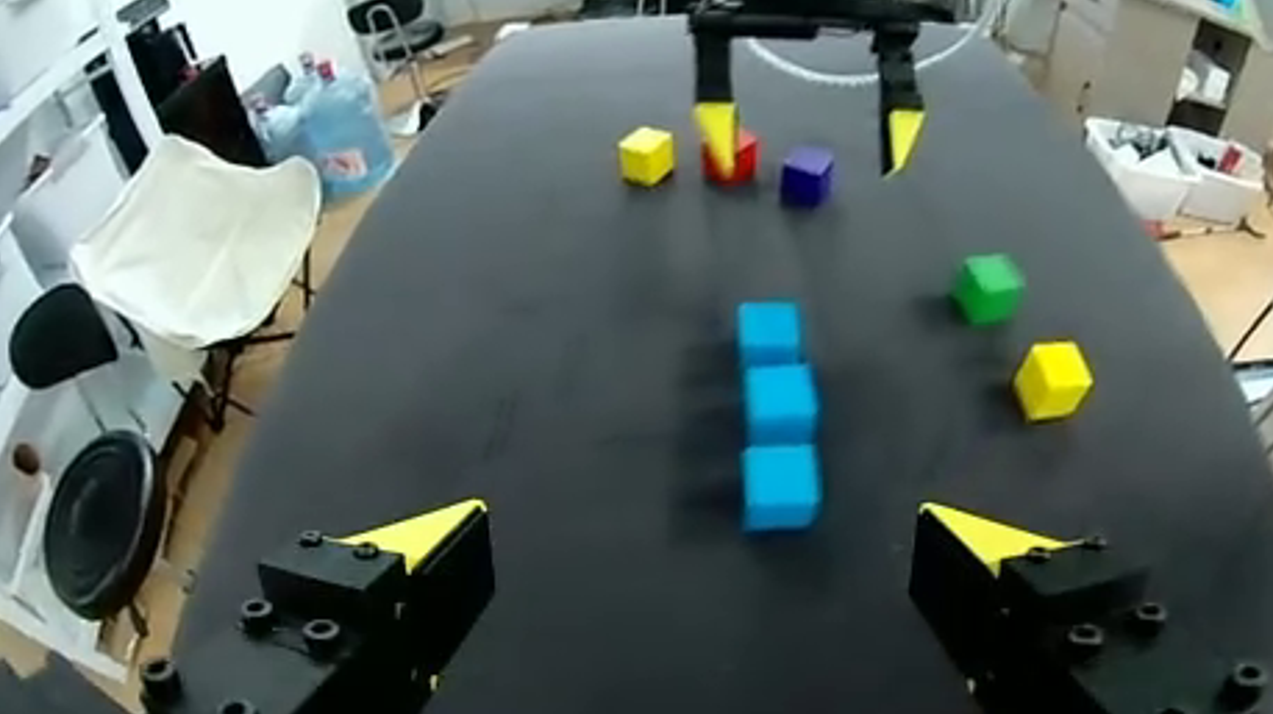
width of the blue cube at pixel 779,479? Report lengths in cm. about 3.2 centimetres
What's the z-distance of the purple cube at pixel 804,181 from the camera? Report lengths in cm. about 41.7 centimetres
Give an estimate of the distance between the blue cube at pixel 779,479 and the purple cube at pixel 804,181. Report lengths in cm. about 23.9 centimetres
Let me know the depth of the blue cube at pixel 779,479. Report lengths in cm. about 24.9 centimetres
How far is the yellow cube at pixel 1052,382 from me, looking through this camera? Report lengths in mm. about 272 millimetres
